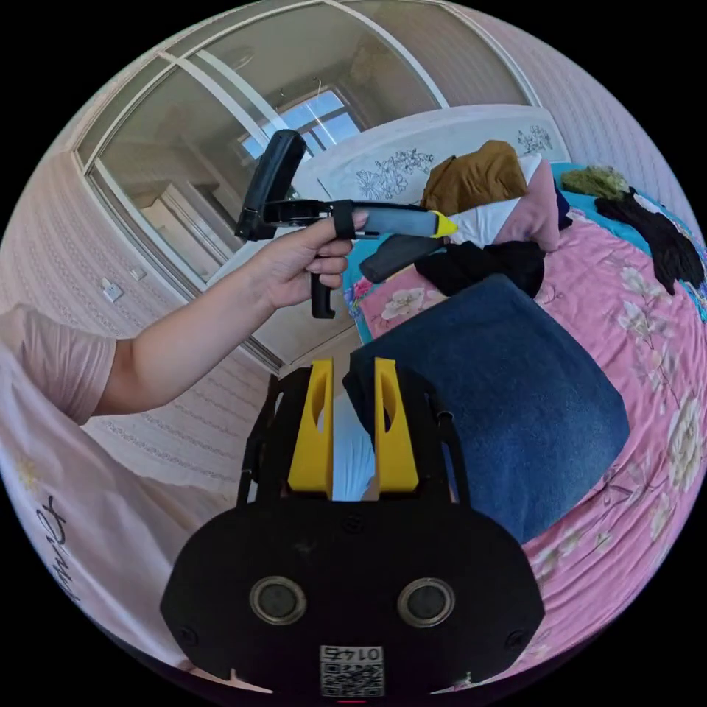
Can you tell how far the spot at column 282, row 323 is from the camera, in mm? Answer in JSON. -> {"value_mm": 1461}
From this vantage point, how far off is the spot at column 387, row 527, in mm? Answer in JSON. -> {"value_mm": 42}
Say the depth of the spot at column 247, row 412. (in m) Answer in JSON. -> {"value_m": 1.283}
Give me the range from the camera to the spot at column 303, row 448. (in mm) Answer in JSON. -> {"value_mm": 69}
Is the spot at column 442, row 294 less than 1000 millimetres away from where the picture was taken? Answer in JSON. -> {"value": true}
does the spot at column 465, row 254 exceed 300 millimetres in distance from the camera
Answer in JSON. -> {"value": true}
